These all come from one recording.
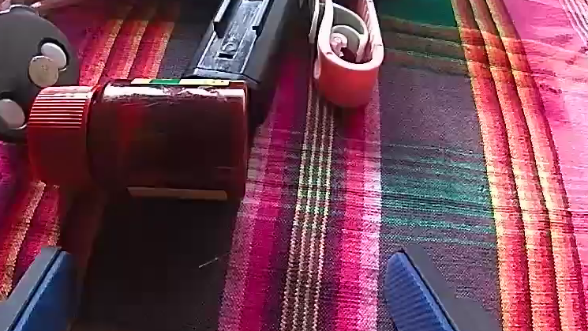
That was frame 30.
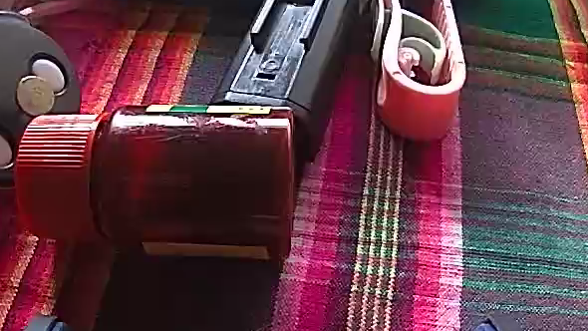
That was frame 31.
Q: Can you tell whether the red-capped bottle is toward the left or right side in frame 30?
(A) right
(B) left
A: B
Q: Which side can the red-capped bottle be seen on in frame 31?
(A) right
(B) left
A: B
